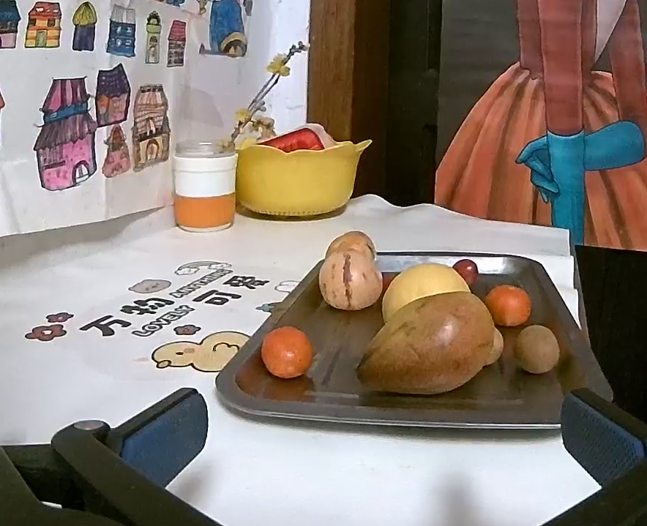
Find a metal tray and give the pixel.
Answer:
(261, 396)

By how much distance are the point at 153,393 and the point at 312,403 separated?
0.094 meters

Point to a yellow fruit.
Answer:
(424, 290)

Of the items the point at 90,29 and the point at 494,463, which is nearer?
the point at 494,463

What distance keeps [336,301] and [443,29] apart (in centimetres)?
77.8

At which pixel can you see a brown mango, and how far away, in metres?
(427, 347), 0.270 metres

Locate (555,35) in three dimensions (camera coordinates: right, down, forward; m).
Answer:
(0.434, -0.438, 0.913)

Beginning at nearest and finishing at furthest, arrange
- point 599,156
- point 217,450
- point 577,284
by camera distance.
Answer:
point 217,450 → point 577,284 → point 599,156

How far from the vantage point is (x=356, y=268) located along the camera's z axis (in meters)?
0.415

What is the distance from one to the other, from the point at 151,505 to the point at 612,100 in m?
1.073

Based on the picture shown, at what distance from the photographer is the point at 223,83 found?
778 millimetres

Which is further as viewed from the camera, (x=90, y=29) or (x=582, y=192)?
(x=582, y=192)

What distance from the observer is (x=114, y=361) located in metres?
0.327

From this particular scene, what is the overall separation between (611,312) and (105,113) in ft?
3.234

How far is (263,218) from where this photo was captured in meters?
0.766

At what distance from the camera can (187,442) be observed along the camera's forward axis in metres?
0.122

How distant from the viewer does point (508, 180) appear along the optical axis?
3.348 feet

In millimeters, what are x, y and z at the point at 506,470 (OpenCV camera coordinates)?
(80, 94, 224)

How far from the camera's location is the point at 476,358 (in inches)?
10.81

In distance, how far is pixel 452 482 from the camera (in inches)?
8.59
